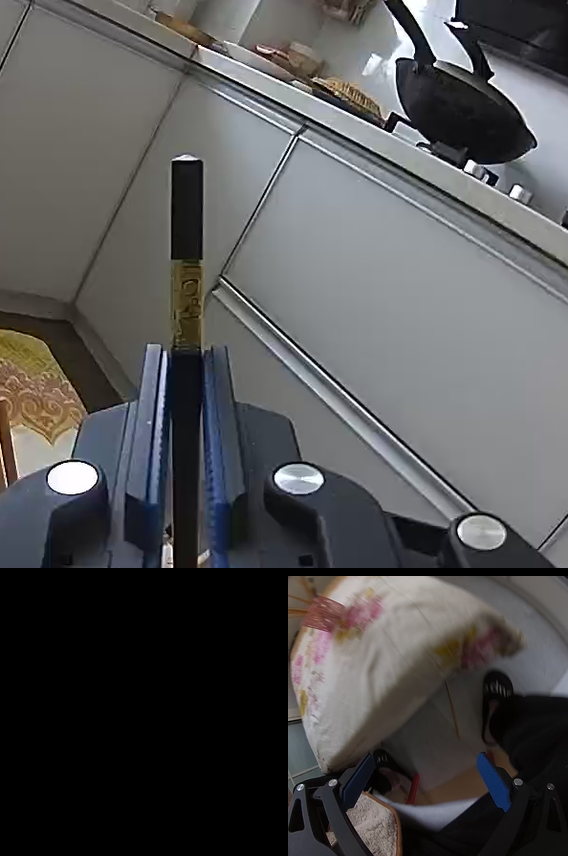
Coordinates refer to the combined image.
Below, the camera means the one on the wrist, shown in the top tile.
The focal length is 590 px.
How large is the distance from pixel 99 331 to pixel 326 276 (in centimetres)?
63.0

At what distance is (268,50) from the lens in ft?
5.25

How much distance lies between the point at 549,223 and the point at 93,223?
1.00m

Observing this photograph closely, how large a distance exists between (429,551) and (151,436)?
0.04m

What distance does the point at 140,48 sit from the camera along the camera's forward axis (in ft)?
3.78

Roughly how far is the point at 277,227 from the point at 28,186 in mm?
553

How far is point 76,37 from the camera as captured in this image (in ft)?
3.42

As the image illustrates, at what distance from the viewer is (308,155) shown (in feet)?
3.34

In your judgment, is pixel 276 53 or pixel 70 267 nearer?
pixel 70 267

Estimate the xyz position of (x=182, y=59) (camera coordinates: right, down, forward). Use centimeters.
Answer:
(-21.8, -49.8, 122.7)

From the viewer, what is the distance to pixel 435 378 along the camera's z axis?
819mm

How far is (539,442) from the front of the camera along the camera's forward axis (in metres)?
0.71

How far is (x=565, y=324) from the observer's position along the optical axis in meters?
0.71

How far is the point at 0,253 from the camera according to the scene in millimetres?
1199

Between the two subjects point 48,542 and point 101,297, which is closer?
point 48,542

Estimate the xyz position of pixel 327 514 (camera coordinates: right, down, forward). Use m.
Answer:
(0.006, 0.029, 0.070)

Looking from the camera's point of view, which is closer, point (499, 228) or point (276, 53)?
point (499, 228)
